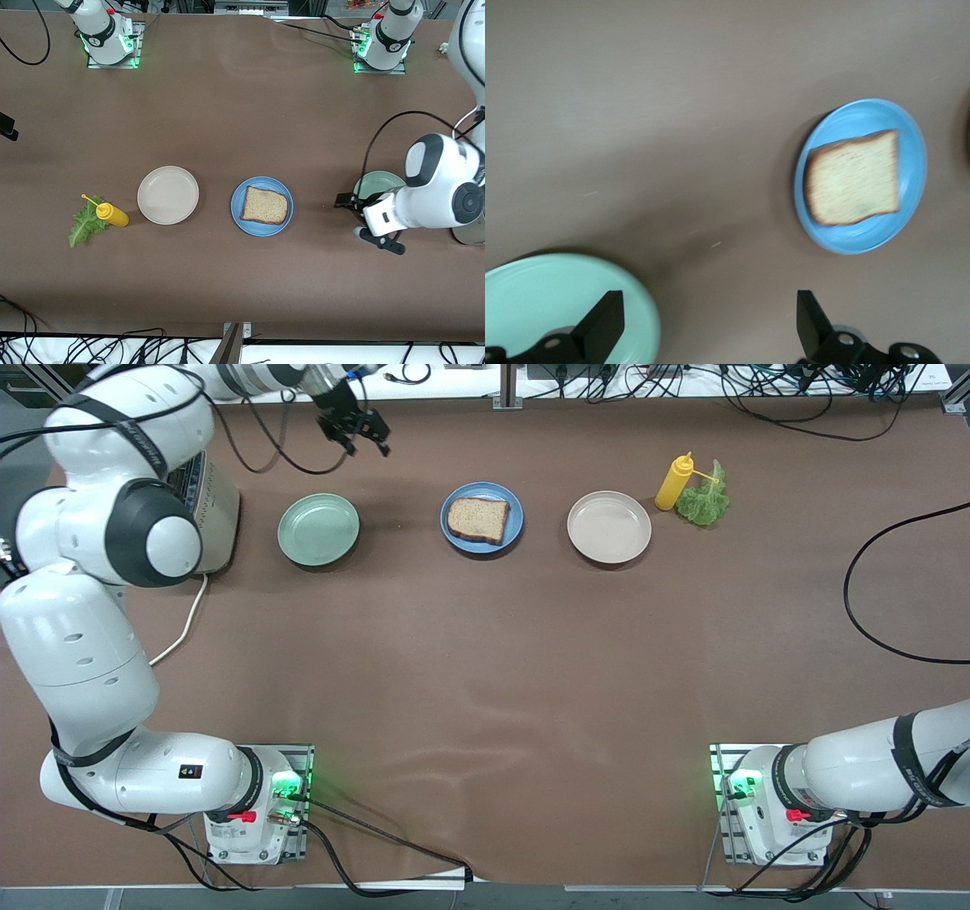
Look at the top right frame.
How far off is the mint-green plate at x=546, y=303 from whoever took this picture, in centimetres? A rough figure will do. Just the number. 30
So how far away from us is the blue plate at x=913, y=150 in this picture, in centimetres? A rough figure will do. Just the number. 40
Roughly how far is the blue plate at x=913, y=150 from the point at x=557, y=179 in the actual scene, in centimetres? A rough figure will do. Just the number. 44
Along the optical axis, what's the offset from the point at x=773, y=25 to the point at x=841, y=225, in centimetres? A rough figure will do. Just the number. 6
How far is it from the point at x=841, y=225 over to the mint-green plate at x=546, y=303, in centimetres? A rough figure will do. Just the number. 36
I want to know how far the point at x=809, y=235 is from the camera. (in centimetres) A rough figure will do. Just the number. 40
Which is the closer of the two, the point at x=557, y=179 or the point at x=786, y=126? point at x=557, y=179
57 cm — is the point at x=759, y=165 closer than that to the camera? yes
